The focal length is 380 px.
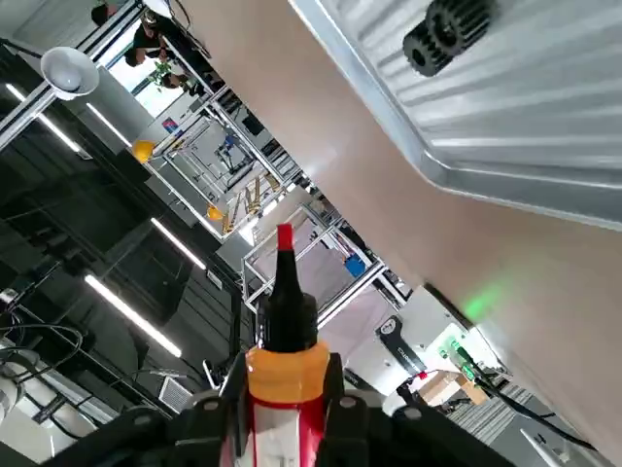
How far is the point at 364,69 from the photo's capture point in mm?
243

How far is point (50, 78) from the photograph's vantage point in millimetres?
841

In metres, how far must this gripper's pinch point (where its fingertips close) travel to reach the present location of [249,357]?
0.029

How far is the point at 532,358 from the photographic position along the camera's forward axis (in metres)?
0.491

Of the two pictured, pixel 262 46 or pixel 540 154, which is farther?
pixel 262 46

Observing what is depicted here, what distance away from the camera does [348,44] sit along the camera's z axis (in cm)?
23.8

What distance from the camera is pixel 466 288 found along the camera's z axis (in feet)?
1.664

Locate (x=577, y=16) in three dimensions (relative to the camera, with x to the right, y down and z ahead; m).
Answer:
(0.075, -0.062, 0.106)

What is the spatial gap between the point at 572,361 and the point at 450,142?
0.276m

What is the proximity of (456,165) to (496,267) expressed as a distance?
5.75 inches

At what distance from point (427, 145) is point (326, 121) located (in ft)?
0.781

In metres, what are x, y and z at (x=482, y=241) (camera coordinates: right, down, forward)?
(0.145, 0.006, 0.319)

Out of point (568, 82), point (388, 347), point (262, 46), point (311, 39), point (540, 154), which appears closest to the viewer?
point (568, 82)

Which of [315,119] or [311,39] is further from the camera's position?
[315,119]

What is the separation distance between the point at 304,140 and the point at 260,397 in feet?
2.122

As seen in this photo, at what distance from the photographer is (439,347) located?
72.0cm

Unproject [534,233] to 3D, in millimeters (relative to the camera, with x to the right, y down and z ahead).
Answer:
(138, -1, 232)

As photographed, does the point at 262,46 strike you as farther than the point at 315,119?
No

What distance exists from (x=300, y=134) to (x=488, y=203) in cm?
51.6

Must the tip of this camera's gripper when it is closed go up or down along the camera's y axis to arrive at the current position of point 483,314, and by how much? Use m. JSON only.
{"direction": "down", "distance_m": 0.061}

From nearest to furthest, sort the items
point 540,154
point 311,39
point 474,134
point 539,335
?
point 540,154, point 474,134, point 311,39, point 539,335

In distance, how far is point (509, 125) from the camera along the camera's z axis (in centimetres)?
16.6

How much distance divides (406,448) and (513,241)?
21.4 centimetres

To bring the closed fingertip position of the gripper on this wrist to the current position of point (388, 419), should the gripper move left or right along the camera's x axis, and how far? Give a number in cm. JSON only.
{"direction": "right", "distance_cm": 3.0}

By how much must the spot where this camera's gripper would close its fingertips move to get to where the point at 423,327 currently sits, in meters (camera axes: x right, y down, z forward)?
(0.225, 0.125, 0.578)

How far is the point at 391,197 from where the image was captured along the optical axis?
1.581 ft

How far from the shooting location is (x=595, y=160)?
0.139 m
